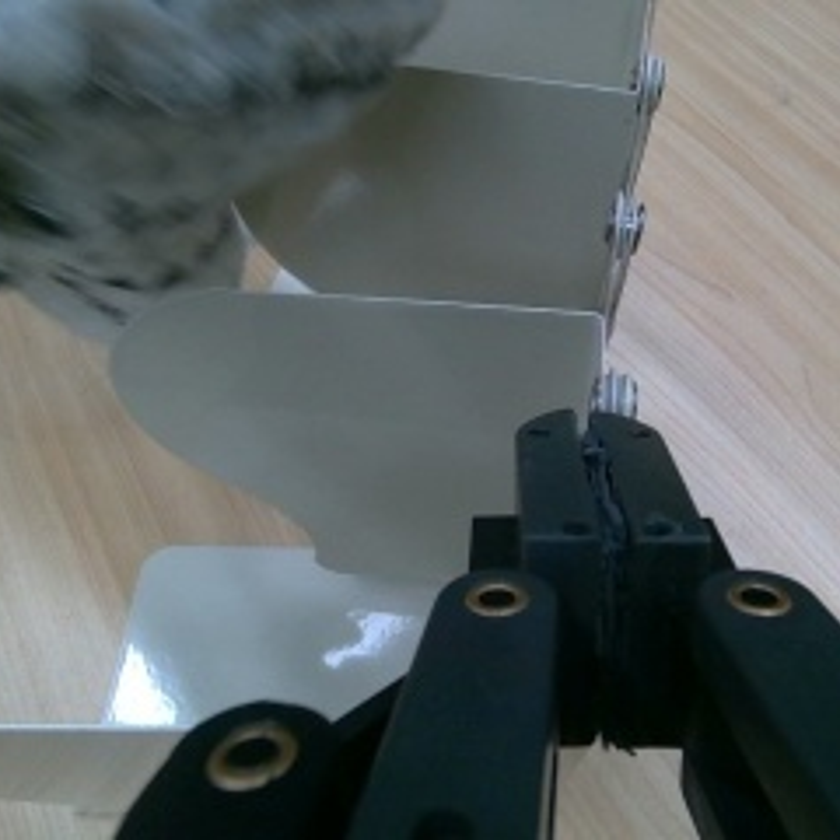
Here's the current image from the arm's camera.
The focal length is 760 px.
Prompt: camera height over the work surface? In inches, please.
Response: 10.0

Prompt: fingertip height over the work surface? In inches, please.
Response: 6.1

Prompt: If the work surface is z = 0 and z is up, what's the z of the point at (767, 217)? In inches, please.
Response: 0.0

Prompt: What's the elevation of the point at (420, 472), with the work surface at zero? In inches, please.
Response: 4.3

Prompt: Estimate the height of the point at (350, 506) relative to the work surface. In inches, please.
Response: 3.8

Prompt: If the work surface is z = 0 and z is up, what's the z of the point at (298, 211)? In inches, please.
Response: 5.1

